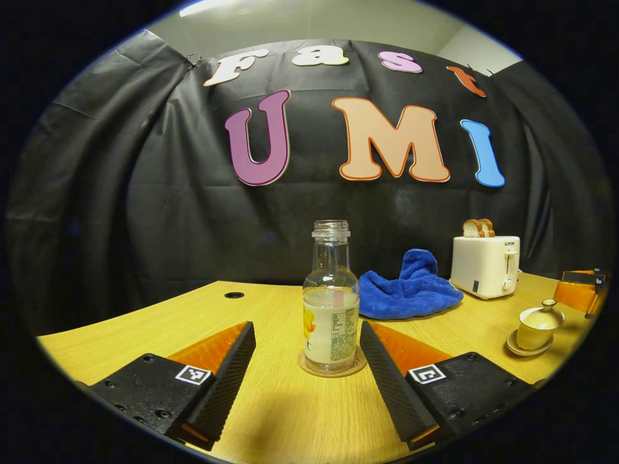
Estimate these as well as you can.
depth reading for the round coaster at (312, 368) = 182 millimeters
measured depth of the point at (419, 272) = 474 millimeters
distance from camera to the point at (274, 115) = 547 millimeters
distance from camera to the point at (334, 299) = 174 millimeters
